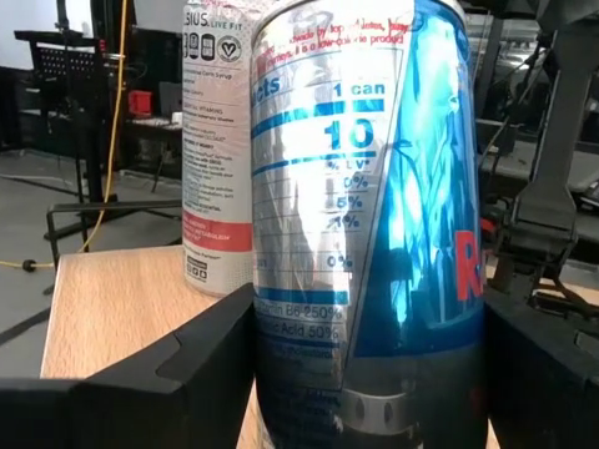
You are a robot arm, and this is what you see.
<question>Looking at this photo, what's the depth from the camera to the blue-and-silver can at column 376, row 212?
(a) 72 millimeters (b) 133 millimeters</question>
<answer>a</answer>
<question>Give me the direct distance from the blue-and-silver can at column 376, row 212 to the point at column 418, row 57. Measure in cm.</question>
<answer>2.9 centimeters</answer>
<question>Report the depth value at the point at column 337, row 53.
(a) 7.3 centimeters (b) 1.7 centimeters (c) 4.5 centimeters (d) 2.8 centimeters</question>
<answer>a</answer>
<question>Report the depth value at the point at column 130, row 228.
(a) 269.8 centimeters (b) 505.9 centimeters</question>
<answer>a</answer>
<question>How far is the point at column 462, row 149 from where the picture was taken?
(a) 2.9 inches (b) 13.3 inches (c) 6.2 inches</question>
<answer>a</answer>
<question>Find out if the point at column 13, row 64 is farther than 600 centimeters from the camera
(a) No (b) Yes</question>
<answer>a</answer>
